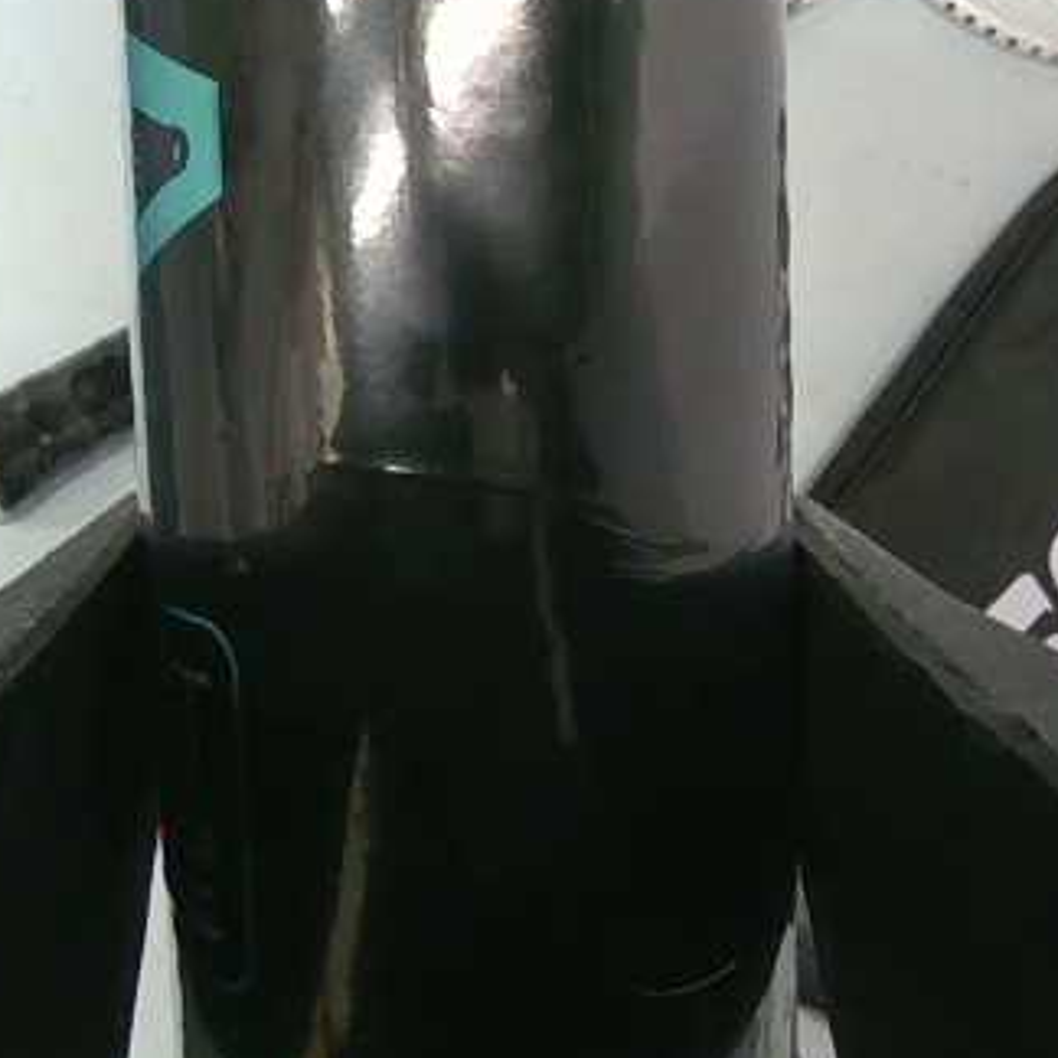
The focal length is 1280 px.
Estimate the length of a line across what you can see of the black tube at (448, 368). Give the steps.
Real size ≈ 5.6 cm
Edge pixels: (143, 374), (786, 363)
Apparent size = sqrt((786 - 143)^2 + (374 - 363)^2) = 643 px
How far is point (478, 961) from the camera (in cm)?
10.2
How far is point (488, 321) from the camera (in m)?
0.099
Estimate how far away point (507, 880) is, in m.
0.102
